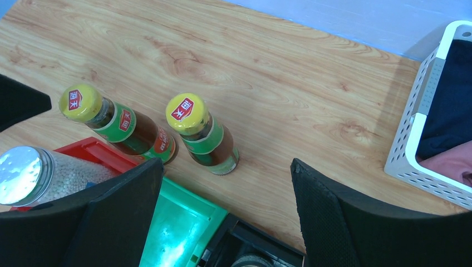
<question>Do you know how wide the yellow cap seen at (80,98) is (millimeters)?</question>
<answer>Around 32 millimeters, I'd say.</answer>
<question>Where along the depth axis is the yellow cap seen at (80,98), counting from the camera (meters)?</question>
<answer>0.200 meters or so.</answer>
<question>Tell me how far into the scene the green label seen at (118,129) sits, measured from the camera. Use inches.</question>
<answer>Looks like 9.4 inches.</answer>
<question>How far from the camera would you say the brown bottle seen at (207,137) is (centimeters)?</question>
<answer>Roughly 21.4 centimeters.</answer>
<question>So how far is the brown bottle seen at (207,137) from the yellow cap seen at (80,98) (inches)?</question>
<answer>They're about 4.4 inches apart.</answer>
